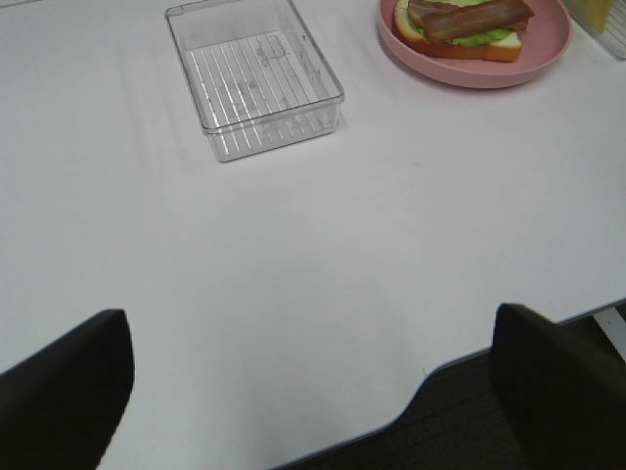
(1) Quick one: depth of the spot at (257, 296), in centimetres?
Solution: 37.9 centimetres
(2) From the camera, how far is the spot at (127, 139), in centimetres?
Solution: 47.3 centimetres
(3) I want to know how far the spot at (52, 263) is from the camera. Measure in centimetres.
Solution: 39.6 centimetres
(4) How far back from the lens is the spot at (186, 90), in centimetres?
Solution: 51.2 centimetres
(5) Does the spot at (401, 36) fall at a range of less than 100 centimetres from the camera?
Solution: yes
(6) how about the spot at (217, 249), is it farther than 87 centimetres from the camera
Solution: no
